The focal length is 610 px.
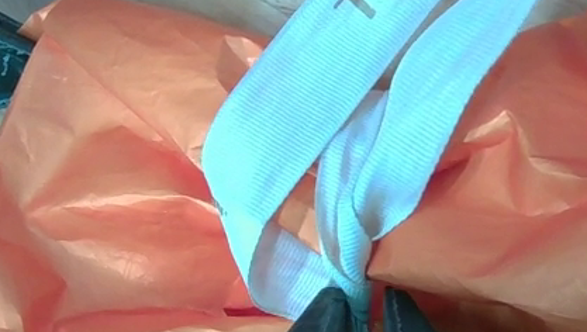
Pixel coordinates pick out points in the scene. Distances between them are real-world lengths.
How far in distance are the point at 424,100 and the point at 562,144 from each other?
2.9cm

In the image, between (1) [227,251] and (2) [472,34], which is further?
(1) [227,251]

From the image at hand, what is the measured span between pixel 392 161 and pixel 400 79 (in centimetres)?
1.6

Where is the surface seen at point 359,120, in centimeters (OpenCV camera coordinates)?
(1.4, -1.0, 13.0)

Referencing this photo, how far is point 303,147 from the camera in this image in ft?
0.44

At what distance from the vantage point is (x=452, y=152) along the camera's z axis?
125 millimetres

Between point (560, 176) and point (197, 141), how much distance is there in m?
0.09

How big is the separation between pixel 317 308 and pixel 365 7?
0.210 feet

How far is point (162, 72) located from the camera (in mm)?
164

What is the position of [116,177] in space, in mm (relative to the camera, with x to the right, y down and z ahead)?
(-48, 4, 172)

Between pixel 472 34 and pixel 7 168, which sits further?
pixel 7 168

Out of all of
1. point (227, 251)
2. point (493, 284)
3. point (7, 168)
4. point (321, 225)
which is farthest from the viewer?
point (7, 168)

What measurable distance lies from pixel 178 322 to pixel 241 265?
3.5 cm

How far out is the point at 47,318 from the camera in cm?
17.6

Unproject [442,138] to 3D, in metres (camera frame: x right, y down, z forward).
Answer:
(0.030, -0.005, 0.120)

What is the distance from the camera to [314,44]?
0.13 metres

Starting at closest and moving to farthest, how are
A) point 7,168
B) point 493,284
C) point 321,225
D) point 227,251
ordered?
point 493,284, point 321,225, point 227,251, point 7,168

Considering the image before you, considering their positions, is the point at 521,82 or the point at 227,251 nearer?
the point at 521,82

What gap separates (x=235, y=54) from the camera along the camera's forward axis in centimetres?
15.9

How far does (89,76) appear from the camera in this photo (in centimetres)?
17.9

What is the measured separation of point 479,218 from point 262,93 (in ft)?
0.18

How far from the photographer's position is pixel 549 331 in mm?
104

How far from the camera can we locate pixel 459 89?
11.9cm
